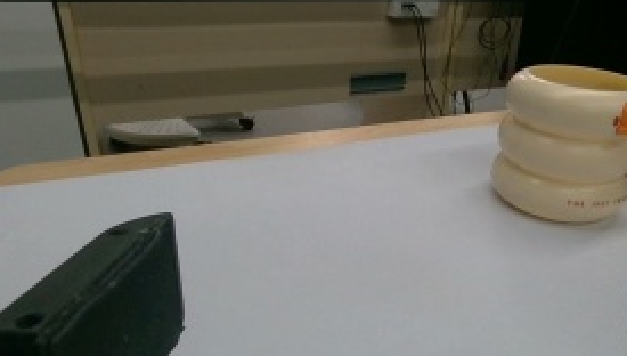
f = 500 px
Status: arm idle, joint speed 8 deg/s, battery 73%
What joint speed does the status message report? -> 8 deg/s
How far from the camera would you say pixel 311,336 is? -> About 24.8 cm
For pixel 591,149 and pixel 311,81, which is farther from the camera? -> Pixel 311,81
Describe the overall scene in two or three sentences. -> A table with a pale, plain top and a light wooden edge fills most of the view, with a cream, ringed cup-like container on the right. A dark gripper part reaches in from the lower left. Behind the table are a beige wall, hanging cables and a light-coloured object low down.
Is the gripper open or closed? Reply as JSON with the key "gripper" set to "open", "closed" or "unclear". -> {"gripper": "unclear"}
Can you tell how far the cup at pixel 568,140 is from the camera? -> About 32.7 cm
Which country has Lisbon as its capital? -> Portugal
